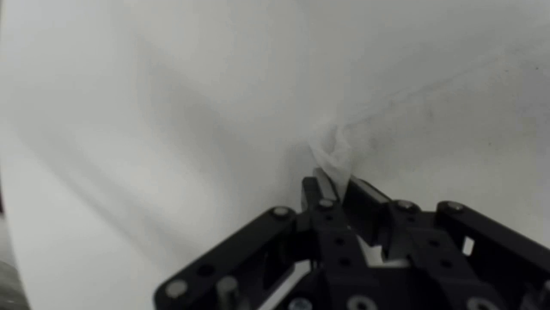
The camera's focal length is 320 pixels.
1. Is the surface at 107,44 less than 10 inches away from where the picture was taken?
yes
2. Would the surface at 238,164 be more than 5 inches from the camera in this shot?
yes
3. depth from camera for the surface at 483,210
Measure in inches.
about 7.5 inches
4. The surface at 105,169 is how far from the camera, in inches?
about 8.1 inches
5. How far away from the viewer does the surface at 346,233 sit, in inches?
about 4.0 inches
